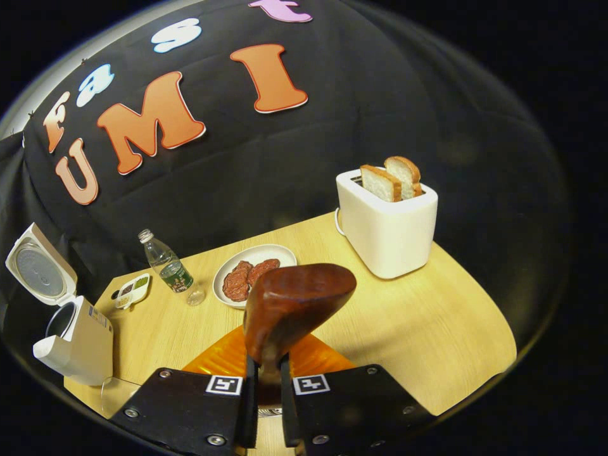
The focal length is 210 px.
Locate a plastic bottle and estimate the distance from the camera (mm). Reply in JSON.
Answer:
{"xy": [167, 266], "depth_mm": 326}

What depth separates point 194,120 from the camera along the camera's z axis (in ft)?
1.481

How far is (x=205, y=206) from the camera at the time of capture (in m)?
0.599

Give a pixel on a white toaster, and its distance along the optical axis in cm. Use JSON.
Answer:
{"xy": [387, 221], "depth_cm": 27.3}

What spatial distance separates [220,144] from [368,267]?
1.740ft

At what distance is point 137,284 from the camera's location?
0.485 m

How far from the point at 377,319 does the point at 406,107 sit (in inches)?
27.90

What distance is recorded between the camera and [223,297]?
36.9 cm

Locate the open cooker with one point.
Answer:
[77,342]

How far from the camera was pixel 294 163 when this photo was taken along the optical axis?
0.585m

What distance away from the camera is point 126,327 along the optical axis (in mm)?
325

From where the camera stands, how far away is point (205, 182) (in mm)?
560

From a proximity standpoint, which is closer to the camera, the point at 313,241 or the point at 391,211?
the point at 391,211

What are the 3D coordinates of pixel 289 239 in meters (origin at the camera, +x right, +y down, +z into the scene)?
(-0.040, 0.034, 0.551)

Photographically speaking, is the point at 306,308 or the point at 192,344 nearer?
the point at 306,308

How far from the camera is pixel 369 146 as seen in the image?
0.591 metres

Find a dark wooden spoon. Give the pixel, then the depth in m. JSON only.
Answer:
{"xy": [295, 307], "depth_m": 0.061}

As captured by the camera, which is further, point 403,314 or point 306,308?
point 403,314

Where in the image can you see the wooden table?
(429, 329)

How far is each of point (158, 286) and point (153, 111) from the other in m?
0.628

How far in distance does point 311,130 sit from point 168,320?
2.269ft

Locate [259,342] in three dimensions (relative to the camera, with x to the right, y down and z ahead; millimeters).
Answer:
(-17, 57, 74)
